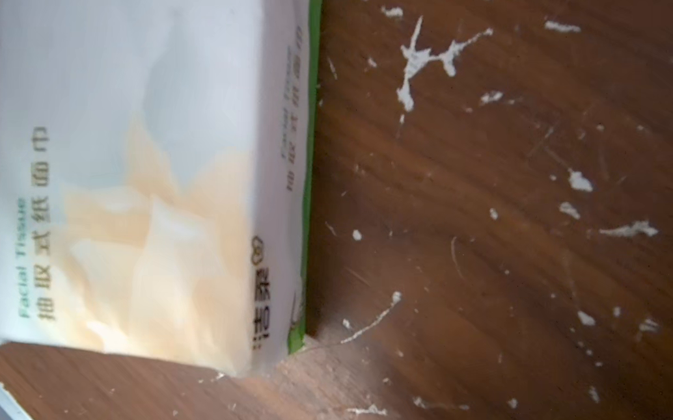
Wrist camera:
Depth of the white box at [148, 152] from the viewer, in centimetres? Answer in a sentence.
The distance between the lens and the white box at [148, 152] is 10.9 cm.
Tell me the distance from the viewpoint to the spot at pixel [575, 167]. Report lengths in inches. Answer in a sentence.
From the lens, the spot at pixel [575, 167] is about 5.7 in away.
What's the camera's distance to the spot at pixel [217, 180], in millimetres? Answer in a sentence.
The spot at pixel [217, 180] lies at roughly 108 mm from the camera.
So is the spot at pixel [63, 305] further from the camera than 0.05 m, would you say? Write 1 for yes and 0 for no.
1
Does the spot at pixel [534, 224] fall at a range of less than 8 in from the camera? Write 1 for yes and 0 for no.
1
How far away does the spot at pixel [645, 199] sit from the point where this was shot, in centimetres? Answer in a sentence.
The z-distance from the camera to the spot at pixel [645, 199] is 13.9 cm.
